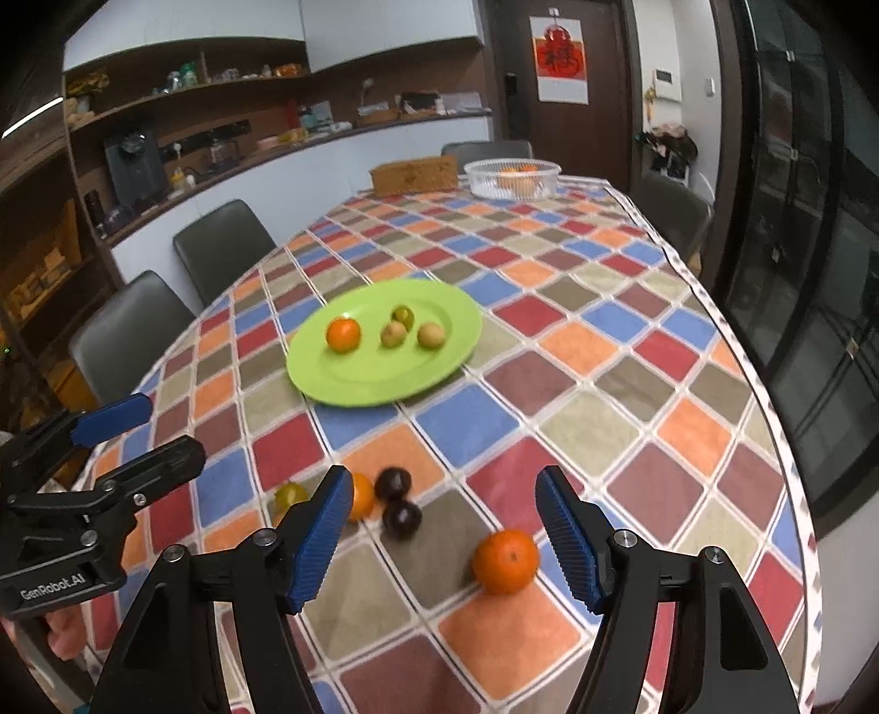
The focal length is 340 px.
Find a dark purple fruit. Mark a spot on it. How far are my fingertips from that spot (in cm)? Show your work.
Where the fingertips would meet: at (447, 471), depth: about 12.9 cm
Dark purple fruit: at (395, 481), depth: about 22.7 cm
Forward = object depth - fingertip depth = 22.7 - 12.9 = 9.8 cm
Right of the fingertips: about -3.5 cm
Down from the fingertips: about 3.5 cm
Total distance = sqrt(forward^2 + right^2 + down^2) = sqrt(9.8^2 + (-3.5)^2 + 3.5^2) = 11.0 cm
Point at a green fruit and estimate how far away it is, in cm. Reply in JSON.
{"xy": [404, 316], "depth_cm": 36.5}
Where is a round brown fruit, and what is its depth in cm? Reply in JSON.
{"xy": [432, 335], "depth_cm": 33.9}
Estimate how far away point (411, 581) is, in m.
0.193
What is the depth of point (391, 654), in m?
0.156
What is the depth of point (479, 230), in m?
0.601
